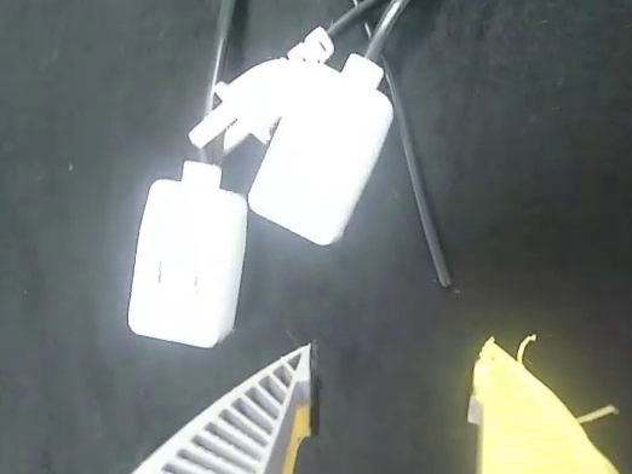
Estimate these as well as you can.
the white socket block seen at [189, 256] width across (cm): 3.1
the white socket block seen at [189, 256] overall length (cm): 5.5
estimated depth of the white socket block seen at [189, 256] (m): 0.167
